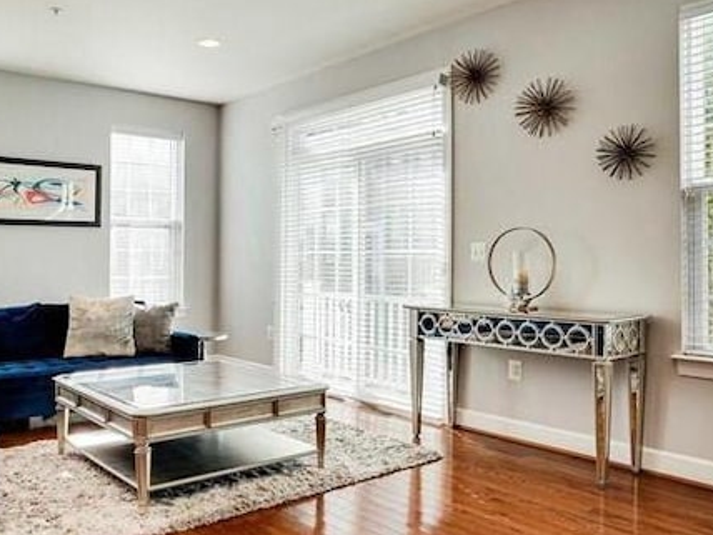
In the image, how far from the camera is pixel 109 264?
231 inches

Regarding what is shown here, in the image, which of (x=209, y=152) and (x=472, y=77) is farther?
(x=209, y=152)

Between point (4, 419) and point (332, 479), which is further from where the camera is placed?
point (4, 419)

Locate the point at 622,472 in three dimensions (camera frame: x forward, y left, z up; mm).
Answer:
(3618, -1332, -1032)

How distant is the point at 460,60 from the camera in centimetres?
443

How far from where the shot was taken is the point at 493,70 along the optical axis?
4256 millimetres

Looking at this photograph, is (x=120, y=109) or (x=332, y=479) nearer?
(x=332, y=479)

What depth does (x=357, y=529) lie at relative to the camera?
277 centimetres

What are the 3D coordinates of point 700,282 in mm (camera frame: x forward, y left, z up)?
(3420, -1631, -68)

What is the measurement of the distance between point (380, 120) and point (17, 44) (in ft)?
8.62

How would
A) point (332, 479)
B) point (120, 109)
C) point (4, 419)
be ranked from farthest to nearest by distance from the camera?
point (120, 109), point (4, 419), point (332, 479)

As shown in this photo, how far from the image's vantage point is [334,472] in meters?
3.38

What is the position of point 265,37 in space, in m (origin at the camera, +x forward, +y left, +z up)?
(4.64, 0.63, 1.59)

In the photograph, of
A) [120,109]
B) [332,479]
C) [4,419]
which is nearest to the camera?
[332,479]

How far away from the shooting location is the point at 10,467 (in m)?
3.29

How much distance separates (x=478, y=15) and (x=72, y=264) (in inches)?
148

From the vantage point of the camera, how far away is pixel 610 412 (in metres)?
3.54

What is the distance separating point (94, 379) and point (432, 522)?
1.84 meters

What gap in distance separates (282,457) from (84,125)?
3.76 meters

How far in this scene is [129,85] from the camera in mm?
5812

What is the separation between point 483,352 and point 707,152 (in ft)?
5.51

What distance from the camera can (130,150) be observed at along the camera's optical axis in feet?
19.8

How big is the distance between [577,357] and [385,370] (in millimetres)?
1709
